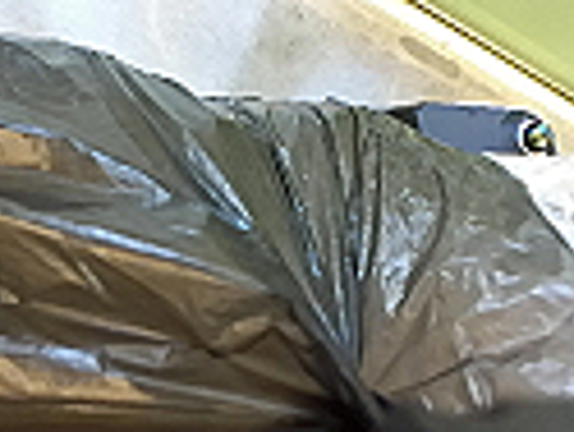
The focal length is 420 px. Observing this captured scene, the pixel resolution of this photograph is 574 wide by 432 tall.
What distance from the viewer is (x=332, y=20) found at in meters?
0.880

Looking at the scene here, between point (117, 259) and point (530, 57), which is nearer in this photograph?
point (117, 259)

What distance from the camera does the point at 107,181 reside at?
12.4 cm

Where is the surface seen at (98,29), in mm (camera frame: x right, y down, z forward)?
(-332, -328, 721)

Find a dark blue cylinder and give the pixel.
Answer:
(470, 126)

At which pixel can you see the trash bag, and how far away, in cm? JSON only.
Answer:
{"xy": [117, 278], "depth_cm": 12.2}

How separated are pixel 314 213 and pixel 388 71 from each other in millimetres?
859

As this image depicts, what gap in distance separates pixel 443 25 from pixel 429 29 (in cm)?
4.0

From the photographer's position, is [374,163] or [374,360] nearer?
[374,360]

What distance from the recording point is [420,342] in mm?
121

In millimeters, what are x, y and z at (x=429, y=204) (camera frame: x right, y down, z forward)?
(49, -4, 145)

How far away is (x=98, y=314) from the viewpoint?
4.92 inches

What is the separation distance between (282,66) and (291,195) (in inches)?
29.62

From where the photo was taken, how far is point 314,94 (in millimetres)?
831

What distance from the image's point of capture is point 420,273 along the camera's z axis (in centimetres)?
13.0

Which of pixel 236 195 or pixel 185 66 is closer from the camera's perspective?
pixel 236 195

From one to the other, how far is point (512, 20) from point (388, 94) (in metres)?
0.383

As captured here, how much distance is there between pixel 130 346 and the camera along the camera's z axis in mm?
124

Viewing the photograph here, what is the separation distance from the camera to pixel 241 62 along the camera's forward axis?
2.630 ft
